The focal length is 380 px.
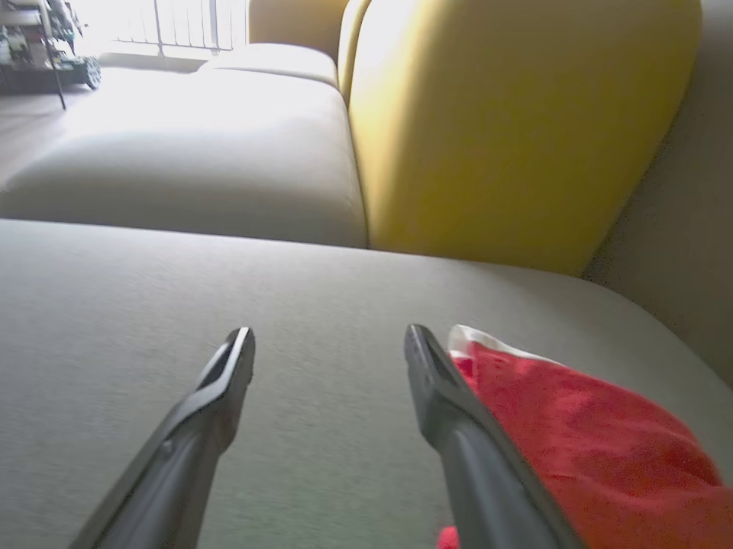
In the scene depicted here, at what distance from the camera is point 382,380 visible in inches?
9.67

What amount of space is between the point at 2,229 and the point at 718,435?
61.3 centimetres

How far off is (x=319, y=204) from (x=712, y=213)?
465 millimetres

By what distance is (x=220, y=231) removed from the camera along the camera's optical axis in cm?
53.1

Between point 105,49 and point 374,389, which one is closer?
point 374,389

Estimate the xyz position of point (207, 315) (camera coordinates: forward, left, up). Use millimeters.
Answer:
(264, 117, -30)

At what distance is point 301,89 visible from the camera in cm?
118.6

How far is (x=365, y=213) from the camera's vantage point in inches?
24.90

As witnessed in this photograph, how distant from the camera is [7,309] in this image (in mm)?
233

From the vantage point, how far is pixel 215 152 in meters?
0.62

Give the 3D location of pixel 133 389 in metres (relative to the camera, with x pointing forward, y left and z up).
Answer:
(0.201, 0.136, -0.067)

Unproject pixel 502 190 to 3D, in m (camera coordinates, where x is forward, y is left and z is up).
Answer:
(0.490, -0.164, 0.102)

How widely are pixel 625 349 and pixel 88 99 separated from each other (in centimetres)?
295.2

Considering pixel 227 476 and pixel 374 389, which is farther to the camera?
pixel 374 389

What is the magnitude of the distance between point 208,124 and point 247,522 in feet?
2.45

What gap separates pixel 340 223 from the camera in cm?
57.7

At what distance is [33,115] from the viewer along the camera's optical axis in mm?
1851

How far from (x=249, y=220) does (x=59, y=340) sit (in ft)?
1.13

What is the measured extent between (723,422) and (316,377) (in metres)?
0.30

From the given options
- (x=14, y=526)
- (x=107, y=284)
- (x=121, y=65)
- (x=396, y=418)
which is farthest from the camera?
(x=121, y=65)

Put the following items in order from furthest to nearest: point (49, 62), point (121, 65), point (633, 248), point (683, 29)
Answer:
1. point (121, 65)
2. point (49, 62)
3. point (633, 248)
4. point (683, 29)

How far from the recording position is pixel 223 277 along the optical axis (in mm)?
310

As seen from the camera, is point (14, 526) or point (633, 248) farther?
point (633, 248)
